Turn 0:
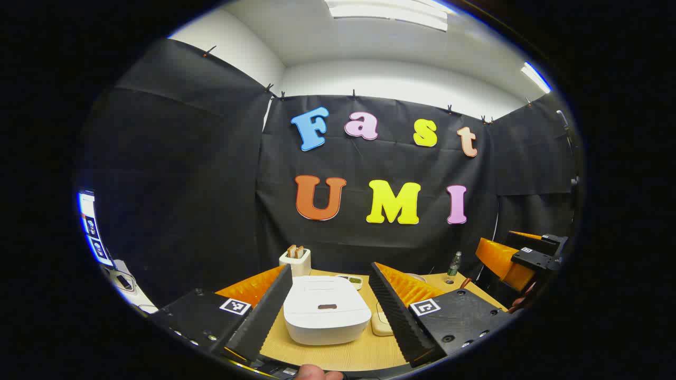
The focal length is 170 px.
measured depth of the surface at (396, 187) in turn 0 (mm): 959
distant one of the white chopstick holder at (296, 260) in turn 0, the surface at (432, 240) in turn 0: surface at (432, 240) in turn 0
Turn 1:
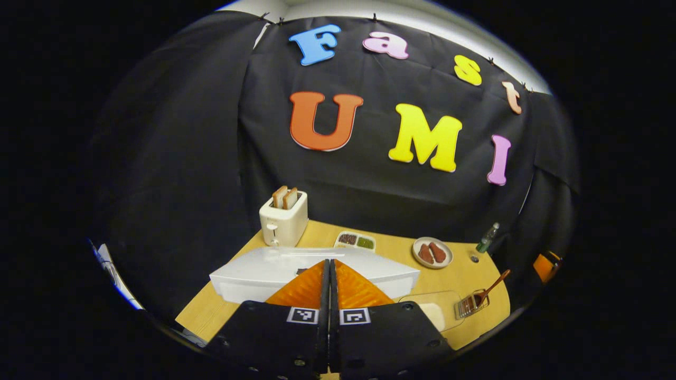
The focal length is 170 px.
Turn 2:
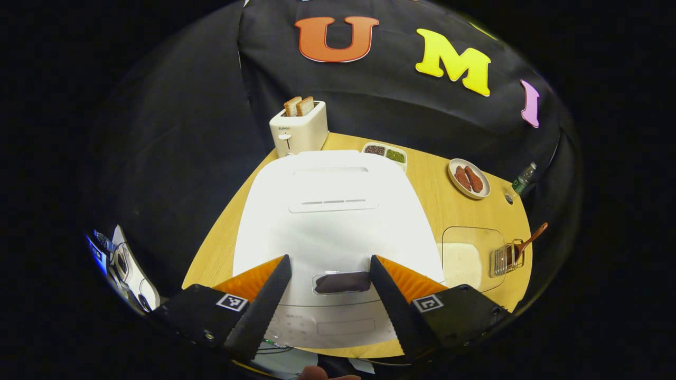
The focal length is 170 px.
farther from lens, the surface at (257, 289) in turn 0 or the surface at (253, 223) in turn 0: surface at (253, 223) in turn 0
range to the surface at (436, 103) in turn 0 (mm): 985
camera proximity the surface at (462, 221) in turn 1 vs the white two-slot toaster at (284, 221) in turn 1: white two-slot toaster at (284, 221) in turn 1
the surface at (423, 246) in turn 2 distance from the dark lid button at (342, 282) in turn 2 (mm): 94
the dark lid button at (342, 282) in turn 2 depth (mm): 133
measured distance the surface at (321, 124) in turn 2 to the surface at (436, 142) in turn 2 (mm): 480
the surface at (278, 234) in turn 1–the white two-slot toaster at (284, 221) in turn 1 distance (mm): 62
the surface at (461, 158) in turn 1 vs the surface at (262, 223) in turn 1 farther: surface at (461, 158) in turn 1
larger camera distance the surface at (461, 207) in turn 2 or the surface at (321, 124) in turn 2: surface at (321, 124) in turn 2
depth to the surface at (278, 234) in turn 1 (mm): 495
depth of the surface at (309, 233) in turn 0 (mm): 970
